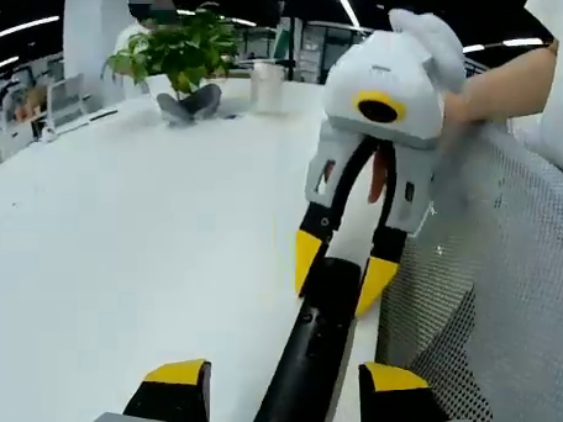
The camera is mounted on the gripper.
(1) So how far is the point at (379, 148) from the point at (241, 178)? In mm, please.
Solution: 213 mm.
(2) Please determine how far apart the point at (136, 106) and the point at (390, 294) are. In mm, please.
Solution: 1049 mm.
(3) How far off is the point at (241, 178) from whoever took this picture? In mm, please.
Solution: 357 mm.
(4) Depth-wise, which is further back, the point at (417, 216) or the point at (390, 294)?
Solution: The point at (390, 294).
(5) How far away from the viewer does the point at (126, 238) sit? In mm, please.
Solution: 240 mm.
